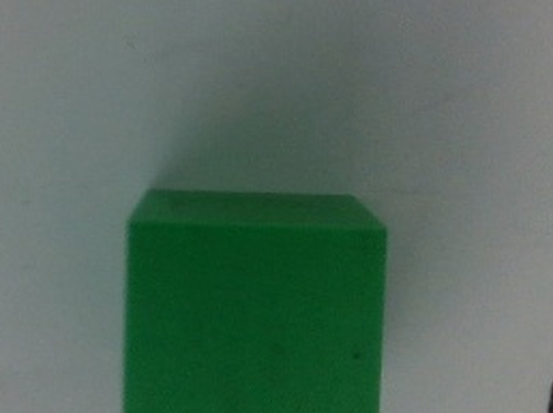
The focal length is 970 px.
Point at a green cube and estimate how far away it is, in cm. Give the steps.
Pixel: (256, 264)
Opposite edges: (127, 330), (380, 339)
Size in pixels = √((380 - 127)² + (339 - 330)²) = 253 px
Physical size ≈ 4.7 cm
Distance = focal length × physical size / size in pixels = 970 × 4.7 / 253 = 18.0 cm
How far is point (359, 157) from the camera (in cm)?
22.6
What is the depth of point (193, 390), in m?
0.182
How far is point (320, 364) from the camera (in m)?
0.181
